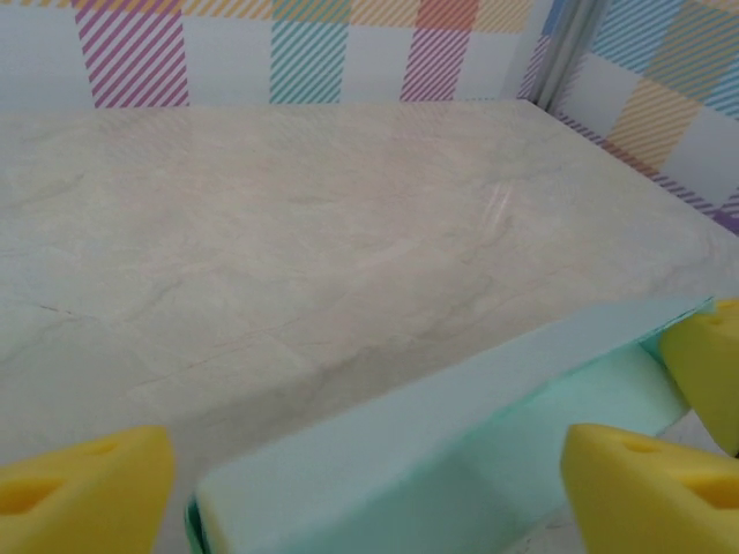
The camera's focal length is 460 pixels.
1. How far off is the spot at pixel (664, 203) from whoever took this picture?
48.0 centimetres.
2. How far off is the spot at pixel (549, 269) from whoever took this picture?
35.5 centimetres.
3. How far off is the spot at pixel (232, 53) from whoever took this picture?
46.1 centimetres.
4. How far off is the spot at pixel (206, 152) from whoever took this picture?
39.4 centimetres.
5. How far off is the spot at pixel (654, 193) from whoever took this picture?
49.5 centimetres.
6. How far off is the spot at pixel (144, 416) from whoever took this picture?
21.2 centimetres.
